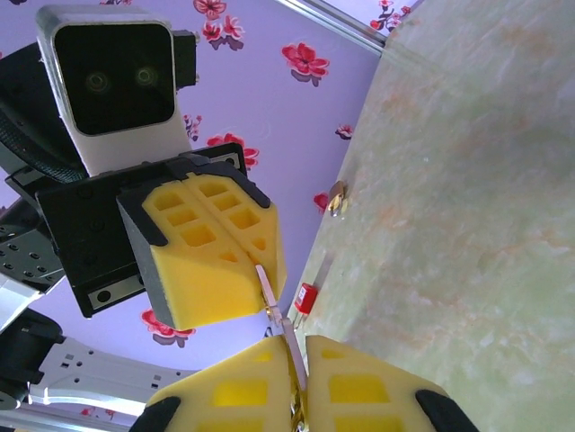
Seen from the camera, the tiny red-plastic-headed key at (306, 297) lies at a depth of 624 mm.
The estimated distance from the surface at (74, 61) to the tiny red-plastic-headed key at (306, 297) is 549 mm.
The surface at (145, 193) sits 137 mm from the camera.
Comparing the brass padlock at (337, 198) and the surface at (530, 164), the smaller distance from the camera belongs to the surface at (530, 164).
